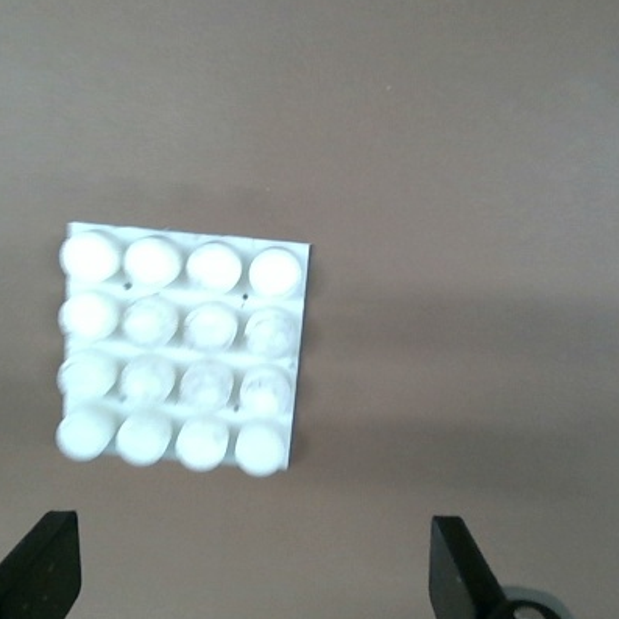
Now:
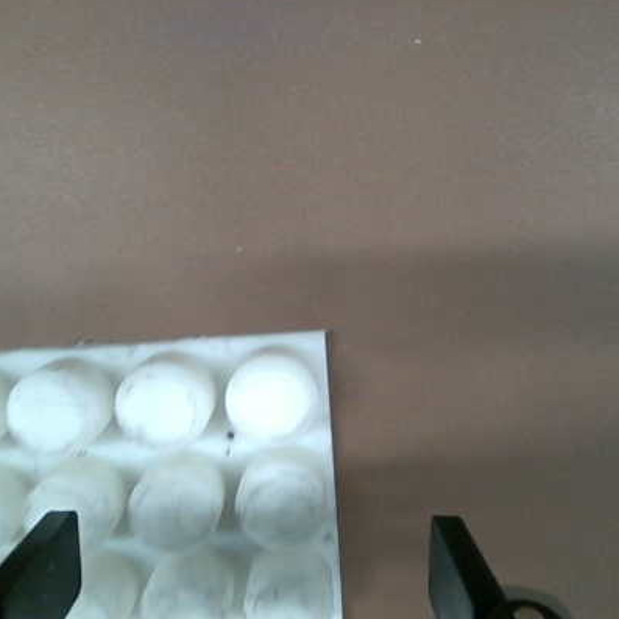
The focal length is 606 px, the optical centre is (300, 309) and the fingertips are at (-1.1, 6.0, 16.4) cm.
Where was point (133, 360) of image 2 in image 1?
[196, 243]
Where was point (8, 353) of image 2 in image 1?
[123, 227]
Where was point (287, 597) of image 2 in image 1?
[266, 387]
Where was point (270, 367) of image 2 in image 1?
[276, 254]
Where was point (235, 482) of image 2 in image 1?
[243, 324]
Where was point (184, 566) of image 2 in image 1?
[210, 362]
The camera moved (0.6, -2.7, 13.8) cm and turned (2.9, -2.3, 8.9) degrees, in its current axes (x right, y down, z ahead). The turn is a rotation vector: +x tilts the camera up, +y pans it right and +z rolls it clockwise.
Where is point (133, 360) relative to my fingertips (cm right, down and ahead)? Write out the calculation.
Same point in image 1: (196, 243)
Lens distortion: small
Corrected for the turn = (196, 243) rotated by (-2.9, 2.3, -8.9) degrees = (215, 289)
Disparity in x = 215 - 133 = 82 px
Pixels from centre = 215 - 300 = -85 px
Depth = (focal length × move right - pixels from centre × move ahead) / disparity = (606 × 0.6 - (-85) × 13.8) / 82 = (363.6 - (-1173)) / 82 = 1536.6 / 82 = 18.7 cm
Right of the camera = (x - centre x) × depth / focal length = (133 - 300) × 18.7 / 606 = -5.2 cm
Down from the camera = (y - centre y) × depth / focal length = (360 - 309) × 18.7 / 606 = 1.6 cm
From the fingertips = (right, down, depth) - fingertips = (-5.2, 1.6, 18.7) - (-1.1, 6.0, 16.4) = (-4.1, -4.4, 2.3) cm
If I closed now, would that point be between the fingertips? no
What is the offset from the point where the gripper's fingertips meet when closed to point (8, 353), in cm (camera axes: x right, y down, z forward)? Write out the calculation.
Same point in image 1: (123, 227)
Lens distortion: small
Corrected for the turn = (123, 227) rotated by (-2.9, 2.3, -8.9) degrees = (142, 285)
Disparity in x = 142 - 8 = 134 px
Pixels from centre = 142 - 300 = -158 px
Depth = (focal length × move right - pixels from centre × move ahead) / disparity = (606 × 0.6 - (-158) × 13.8) / 134 = (363.6 - (-2180.4)) / 134 = 2544 / 134 = 19.0 cm
Right of the camera = (x - centre x) × depth / focal length = (8 - 300) × 19.0 / 606 = -9.2 cm
Down from the camera = (y - centre y) × depth / focal length = (353 - 309) × 19.0 / 606 = 1.4 cm
From the fingertips = (right, down, depth) - fingertips = (-9.2, 1.4, 19.0) - (-1.1, 6.0, 16.4) = (-8.1, -4.6, 2.6) cm
If I closed now, would that point be between the fingertips? no
